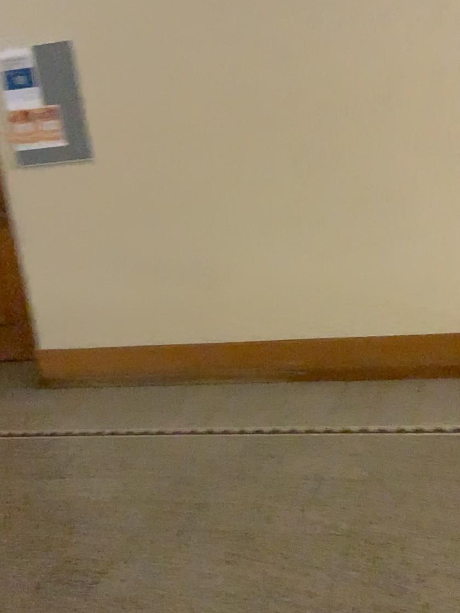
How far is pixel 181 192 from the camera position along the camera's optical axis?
4450 millimetres

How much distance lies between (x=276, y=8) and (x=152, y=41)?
25.5 inches

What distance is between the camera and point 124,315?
477cm

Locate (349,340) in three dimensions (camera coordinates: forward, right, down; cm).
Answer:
(438, 61, 17)

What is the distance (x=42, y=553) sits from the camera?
317 cm

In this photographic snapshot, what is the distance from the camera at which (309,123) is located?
4129 mm

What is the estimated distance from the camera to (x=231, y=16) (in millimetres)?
4097

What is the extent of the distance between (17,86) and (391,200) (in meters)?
2.02

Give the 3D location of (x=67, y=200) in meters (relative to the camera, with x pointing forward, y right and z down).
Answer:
(4.69, -0.87, -0.56)

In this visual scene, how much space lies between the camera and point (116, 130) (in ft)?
14.7

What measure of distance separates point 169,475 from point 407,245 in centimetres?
157

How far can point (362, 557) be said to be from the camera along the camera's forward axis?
9.25 ft

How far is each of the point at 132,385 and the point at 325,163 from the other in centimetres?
160

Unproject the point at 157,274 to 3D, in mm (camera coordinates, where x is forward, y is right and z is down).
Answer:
(4633, -384, -169)

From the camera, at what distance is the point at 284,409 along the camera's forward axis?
13.6 ft

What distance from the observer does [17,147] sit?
4661mm
